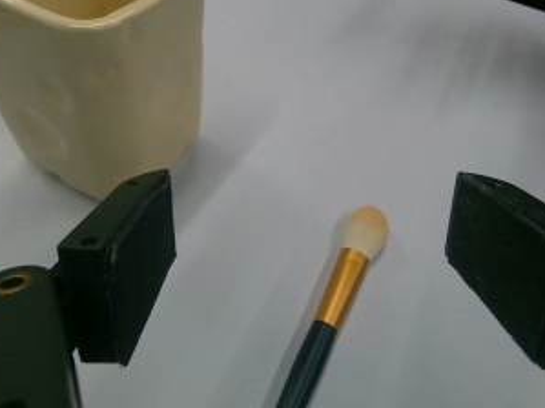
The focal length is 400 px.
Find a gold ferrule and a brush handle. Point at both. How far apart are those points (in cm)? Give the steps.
Gold ferrule: pixel (350, 266), depth ≈ 20.5 cm
Brush handle: pixel (310, 361), depth ≈ 17.3 cm
Difference in the image plane ≈ 4.3 cm
Depth difference = 20.5 − 17.3 = 3.2 cm
Straight-line distance = √(difference in the image plane² + depth difference²) = √(4.3² + 3.2²) = 5.4 cm
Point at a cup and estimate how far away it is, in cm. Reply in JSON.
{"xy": [84, 37], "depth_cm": 13.6}
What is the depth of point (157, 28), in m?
0.158
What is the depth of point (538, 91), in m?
0.362
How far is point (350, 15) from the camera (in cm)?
40.0
